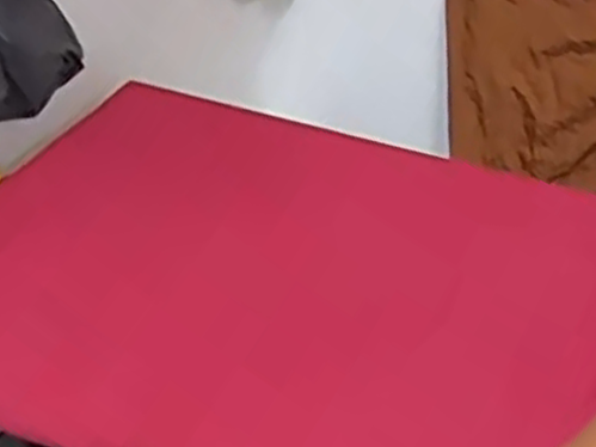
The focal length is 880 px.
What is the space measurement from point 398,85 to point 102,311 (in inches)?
34.36

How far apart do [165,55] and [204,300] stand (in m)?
0.83

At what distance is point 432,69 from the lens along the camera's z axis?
58.43 inches

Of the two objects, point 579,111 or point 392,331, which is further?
point 579,111

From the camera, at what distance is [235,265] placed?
797mm

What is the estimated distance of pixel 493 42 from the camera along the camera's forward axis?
138.3cm

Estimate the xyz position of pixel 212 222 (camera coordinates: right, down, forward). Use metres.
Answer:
(-0.070, -0.002, 0.813)

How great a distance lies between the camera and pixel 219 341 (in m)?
0.77

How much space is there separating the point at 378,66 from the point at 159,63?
0.36 m

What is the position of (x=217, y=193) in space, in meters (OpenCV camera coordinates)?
(-0.069, -0.029, 0.846)

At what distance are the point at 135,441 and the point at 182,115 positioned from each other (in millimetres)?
371

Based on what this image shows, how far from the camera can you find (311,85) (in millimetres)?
1569

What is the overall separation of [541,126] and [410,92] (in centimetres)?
23.8

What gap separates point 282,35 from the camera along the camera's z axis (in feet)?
5.03

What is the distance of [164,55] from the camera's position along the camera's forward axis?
1532 millimetres

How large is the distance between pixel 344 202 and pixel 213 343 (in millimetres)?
173

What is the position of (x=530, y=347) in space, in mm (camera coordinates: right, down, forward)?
(208, 113, 783)

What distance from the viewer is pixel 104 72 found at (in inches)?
59.95

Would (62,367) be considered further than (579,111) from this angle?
No

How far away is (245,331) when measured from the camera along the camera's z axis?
775 millimetres
